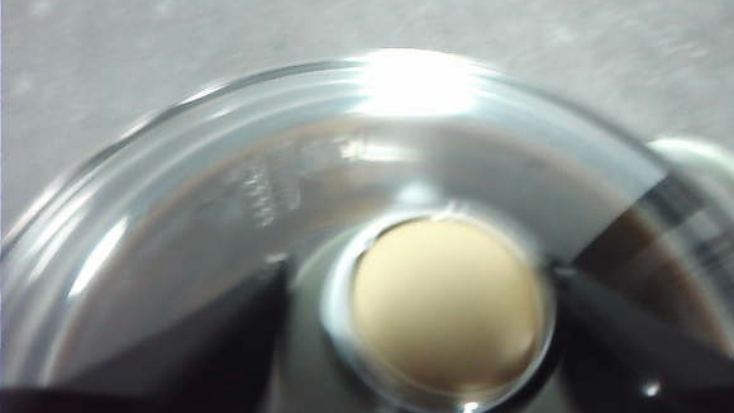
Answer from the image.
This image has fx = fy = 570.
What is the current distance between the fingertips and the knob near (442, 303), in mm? 20 millimeters
